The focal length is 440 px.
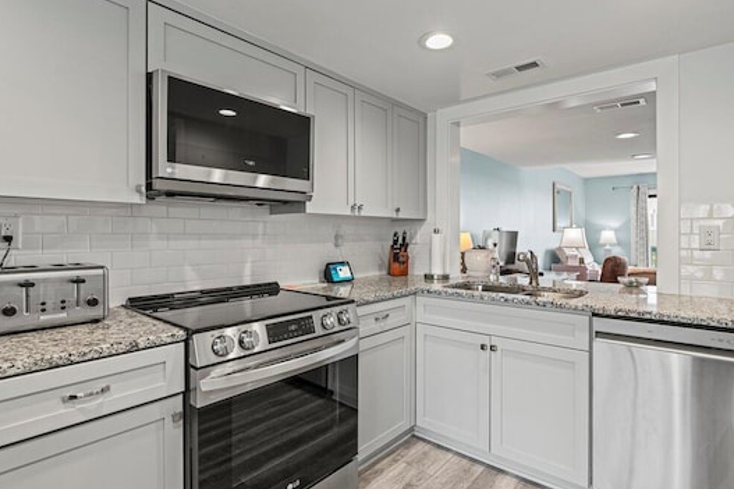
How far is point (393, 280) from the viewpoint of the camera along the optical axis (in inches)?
120

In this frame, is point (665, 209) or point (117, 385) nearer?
point (117, 385)

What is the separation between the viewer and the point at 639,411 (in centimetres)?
189

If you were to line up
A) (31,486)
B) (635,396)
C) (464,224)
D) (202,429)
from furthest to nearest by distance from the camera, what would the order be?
(464,224)
(635,396)
(202,429)
(31,486)

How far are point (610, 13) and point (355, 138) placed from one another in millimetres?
1460

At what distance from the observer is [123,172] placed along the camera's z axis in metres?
1.68

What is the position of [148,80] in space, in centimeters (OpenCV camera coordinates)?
(-87, -66, 173)

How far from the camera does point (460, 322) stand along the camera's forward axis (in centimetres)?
246

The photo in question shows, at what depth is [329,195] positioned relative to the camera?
2553 mm

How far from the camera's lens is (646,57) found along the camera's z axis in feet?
7.55

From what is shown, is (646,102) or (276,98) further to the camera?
(646,102)

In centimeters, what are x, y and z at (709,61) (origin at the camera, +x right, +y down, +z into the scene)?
(174, -93, 218)

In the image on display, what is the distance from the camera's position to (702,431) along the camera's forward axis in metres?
1.74

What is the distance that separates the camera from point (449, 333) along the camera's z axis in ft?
8.21

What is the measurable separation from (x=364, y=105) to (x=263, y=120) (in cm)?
93

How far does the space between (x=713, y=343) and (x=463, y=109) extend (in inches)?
82.5

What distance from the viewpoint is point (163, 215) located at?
6.85 ft

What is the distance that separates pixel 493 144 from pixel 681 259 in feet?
10.0

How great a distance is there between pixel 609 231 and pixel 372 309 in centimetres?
816

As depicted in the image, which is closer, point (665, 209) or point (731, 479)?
point (731, 479)

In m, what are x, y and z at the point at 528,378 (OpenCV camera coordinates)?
(0.82, 0.67, 2.21)

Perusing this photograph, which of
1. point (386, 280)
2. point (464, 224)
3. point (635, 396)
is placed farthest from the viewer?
point (464, 224)

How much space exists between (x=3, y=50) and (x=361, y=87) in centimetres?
181
